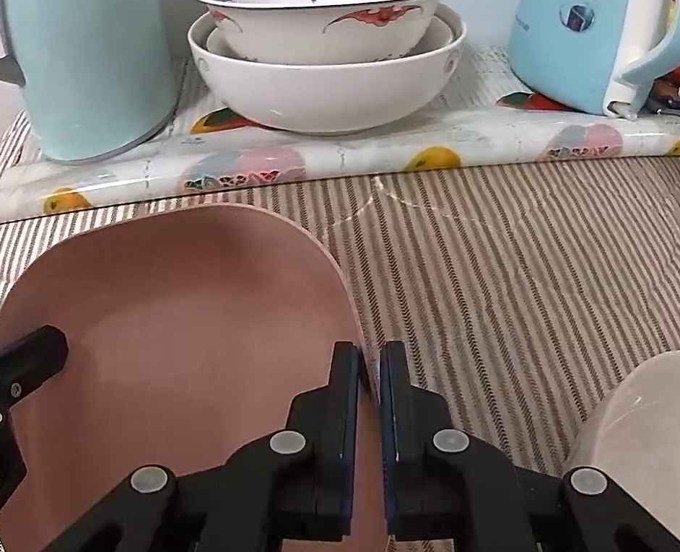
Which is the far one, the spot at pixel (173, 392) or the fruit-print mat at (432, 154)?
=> fruit-print mat at (432, 154)
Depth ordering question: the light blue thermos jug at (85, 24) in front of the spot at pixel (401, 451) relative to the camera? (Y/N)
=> N.
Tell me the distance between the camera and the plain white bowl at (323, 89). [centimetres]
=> 22.8
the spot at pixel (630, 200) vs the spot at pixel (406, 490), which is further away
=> spot at pixel (630, 200)
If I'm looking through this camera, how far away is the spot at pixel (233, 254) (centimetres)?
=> 16.1
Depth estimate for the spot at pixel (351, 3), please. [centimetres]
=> 20.0
